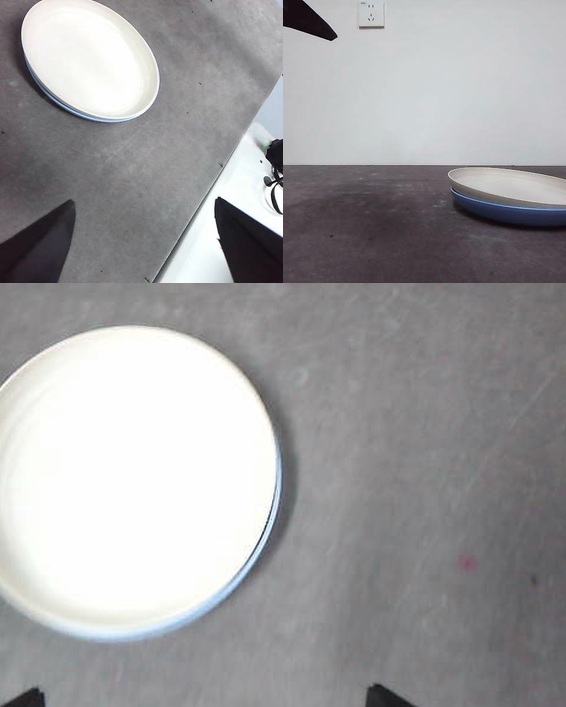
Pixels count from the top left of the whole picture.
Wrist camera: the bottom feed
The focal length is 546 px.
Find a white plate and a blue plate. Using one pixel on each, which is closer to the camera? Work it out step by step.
White plate: pixel (120, 481), depth ≈ 37.9 cm
Blue plate: pixel (271, 515), depth ≈ 33.5 cm
Compare the depths: 33.5 < 37.9
Answer: blue plate
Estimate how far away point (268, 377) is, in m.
0.39
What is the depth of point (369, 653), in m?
0.33
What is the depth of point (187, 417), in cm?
38.2
